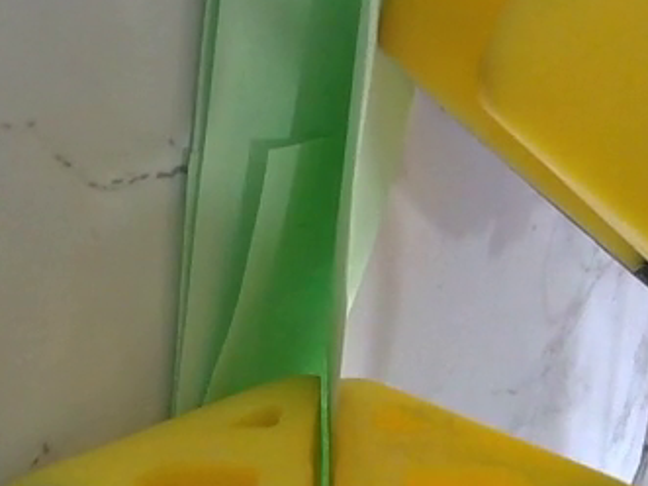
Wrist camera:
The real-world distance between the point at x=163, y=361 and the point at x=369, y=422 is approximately 0.023 meters.
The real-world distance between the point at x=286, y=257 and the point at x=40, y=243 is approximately 0.035 meters.
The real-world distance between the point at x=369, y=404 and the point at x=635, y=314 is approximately 0.373 meters.
